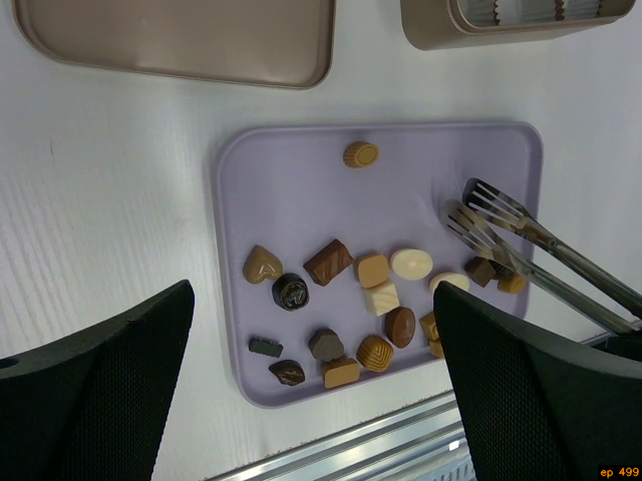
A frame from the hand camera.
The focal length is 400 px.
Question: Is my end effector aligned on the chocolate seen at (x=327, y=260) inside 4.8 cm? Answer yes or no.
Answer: No.

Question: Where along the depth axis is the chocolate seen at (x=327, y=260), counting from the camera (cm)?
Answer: 30.4 cm.

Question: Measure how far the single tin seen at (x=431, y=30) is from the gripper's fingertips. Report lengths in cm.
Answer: 23.0 cm.

